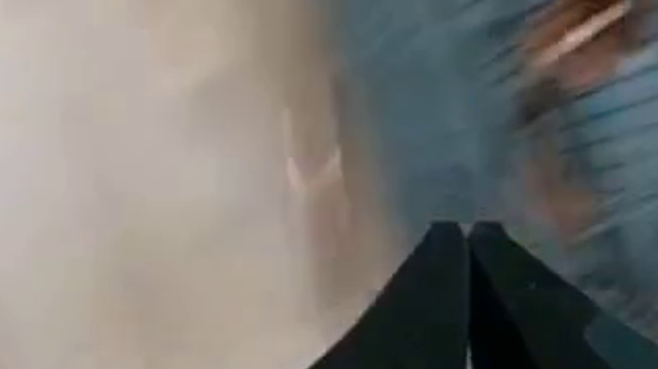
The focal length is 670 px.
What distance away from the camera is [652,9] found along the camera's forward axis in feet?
0.82

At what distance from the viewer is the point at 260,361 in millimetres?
327

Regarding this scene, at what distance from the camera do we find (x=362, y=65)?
13.49 inches

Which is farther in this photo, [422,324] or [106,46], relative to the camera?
[106,46]

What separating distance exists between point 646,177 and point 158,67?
0.22m

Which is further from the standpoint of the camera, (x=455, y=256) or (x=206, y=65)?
(x=206, y=65)

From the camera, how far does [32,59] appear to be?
310 mm

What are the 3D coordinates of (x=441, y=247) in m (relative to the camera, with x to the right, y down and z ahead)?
(0.016, 0.009, 0.094)

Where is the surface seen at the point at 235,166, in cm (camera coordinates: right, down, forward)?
(-4.4, -0.9, 33.1)

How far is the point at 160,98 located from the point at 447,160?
0.452 feet

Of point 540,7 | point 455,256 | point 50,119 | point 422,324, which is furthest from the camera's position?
point 50,119

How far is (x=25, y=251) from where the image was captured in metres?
0.30

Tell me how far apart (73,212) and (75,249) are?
0.054 feet

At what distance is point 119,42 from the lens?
12.62 inches

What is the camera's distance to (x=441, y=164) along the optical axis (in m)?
0.30

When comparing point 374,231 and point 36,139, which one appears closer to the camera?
point 36,139

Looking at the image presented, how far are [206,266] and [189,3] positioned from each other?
0.419 ft

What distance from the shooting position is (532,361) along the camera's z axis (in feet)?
0.22

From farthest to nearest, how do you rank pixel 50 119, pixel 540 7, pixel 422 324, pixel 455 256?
pixel 50 119
pixel 540 7
pixel 455 256
pixel 422 324

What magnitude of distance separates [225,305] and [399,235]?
0.09 meters

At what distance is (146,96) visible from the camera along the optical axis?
1.057ft

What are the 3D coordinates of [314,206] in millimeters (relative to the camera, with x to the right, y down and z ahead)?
(-6, 10, 341)

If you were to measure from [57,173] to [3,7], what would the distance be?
78 millimetres
